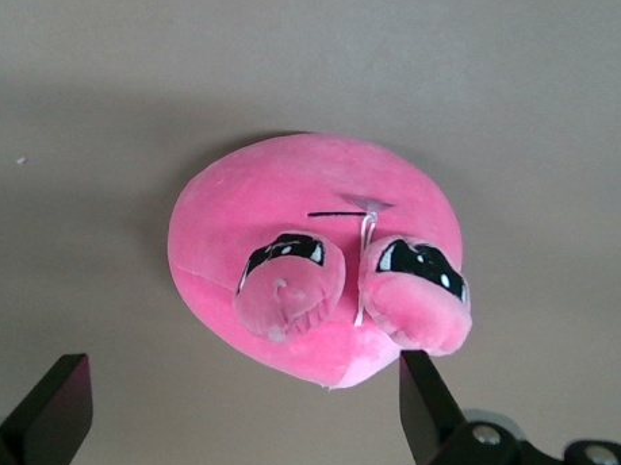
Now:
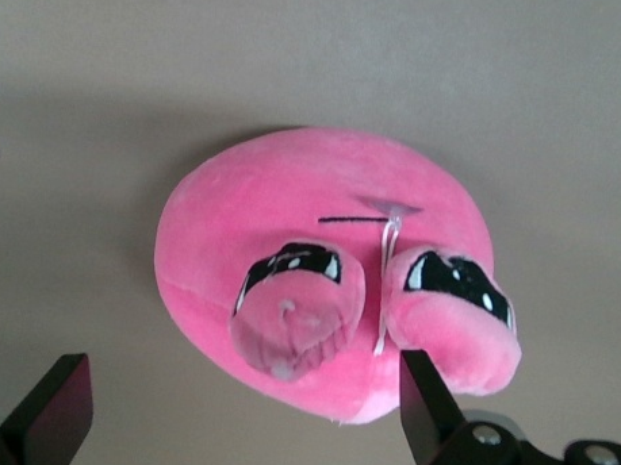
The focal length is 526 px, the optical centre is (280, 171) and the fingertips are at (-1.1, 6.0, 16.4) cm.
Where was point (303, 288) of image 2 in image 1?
[293, 269]
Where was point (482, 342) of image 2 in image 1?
[437, 311]
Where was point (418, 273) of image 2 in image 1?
[388, 258]
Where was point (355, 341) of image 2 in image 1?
[337, 314]
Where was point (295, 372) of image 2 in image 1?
[287, 336]
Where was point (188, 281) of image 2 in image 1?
[198, 268]
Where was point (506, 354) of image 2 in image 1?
[458, 322]
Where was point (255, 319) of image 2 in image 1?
[254, 296]
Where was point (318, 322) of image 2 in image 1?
[305, 296]
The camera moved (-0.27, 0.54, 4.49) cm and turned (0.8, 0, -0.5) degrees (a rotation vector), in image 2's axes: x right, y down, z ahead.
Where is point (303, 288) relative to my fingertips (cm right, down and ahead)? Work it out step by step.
In image 1: (293, 269)
Lens distortion: small
With the camera's turn undone = (293, 269) rotated by (-0.8, 0, 0.5) degrees = (292, 277)
Parallax in x = 292 - 303 = -11 px
Pixels from centre = 292 - 280 = 12 px
Depth = (focal length * move right - pixels from centre * move ahead) / parallax = (526 * (-0.27) - 12 * 4.49) / (-11) = (-142.02 - 53.88) / (-11) = -195.9 / (-11) = 17.8 cm
Right of the camera = (x - centre x) * depth / focal length = (303 - 280) * 17.8 / 526 = 0.8 cm
Down from the camera = (y - centre y) * depth / focal length = (288 - 171) * 17.8 / 526 = 4.0 cm
Offset = (right, down, depth) - fingertips = (0.8, 4.0, 17.8) - (-1.1, 6.0, 16.4) = (1.9, -2.0, 1.4) cm
If I closed now, would that point be between the fingertips? no
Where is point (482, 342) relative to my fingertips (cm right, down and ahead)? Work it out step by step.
In image 1: (437, 311)
Lens distortion: small
With the camera's turn undone = (437, 311) rotated by (-0.8, 0, 0.5) degrees = (436, 320)
Parallax in x = 436 - 482 = -46 px
Pixels from centre = 436 - 280 = 156 px
Depth = (focal length * move right - pixels from centre * move ahead) / parallax = (526 * (-0.27) - 156 * 4.49) / (-46) = (-142.02 - 700.44) / (-46) = -842.46 / (-46) = 18.3 cm
Right of the camera = (x - centre x) * depth / focal length = (482 - 280) * 18.3 / 526 = 7.0 cm
Down from the camera = (y - centre y) * depth / focal length = (342 - 171) * 18.3 / 526 = 5.9 cm
Offset = (right, down, depth) - fingertips = (7.0, 5.9, 18.3) - (-1.1, 6.0, 16.4) = (8.1, -0.1, 1.9) cm
If I closed now, would that point be between the fingertips? no
